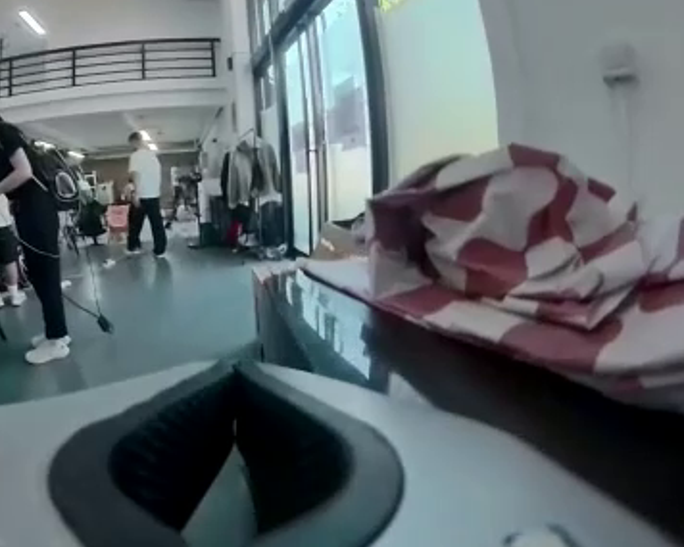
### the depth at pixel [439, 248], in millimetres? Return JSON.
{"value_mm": 327}

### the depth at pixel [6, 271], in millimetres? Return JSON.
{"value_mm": 1450}

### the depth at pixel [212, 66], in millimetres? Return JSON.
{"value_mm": 3835}

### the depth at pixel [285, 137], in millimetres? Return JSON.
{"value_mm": 2965}

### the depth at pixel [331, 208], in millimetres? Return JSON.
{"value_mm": 2459}

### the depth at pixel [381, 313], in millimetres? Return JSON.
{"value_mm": 300}

